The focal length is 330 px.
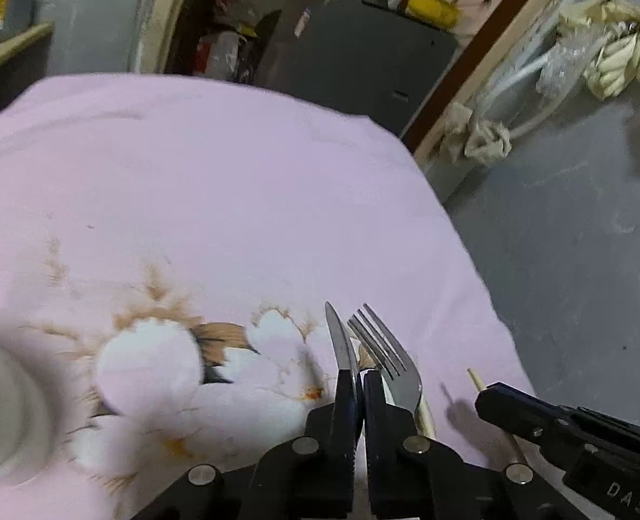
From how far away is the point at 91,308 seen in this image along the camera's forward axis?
13.3 centimetres

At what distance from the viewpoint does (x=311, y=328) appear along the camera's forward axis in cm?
17.9

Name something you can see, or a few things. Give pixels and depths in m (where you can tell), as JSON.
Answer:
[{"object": "metal spoon", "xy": [404, 388]}, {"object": "fork", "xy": [390, 361], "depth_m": 0.164}, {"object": "pink cloth", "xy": [201, 199], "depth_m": 0.203}]

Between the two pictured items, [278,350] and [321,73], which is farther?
[321,73]

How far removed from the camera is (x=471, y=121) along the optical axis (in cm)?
62.7

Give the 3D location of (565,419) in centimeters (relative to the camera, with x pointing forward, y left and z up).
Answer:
(11.7, -12.0, -7.7)

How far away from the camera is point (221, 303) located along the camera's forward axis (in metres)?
0.17

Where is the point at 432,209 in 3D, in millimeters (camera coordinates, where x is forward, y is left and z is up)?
(321, -112, 53)

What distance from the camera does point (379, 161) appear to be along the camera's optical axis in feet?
1.09

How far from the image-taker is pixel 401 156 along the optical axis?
37.5cm

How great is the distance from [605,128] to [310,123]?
62.9 centimetres

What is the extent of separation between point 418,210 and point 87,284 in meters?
0.28

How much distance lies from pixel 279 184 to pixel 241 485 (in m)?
0.21

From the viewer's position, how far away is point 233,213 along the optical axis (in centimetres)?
20.7

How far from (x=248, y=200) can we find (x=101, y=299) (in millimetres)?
117

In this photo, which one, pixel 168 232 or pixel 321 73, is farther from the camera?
pixel 321 73

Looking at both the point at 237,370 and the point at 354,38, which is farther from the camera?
the point at 354,38

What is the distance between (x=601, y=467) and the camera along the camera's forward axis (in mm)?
73
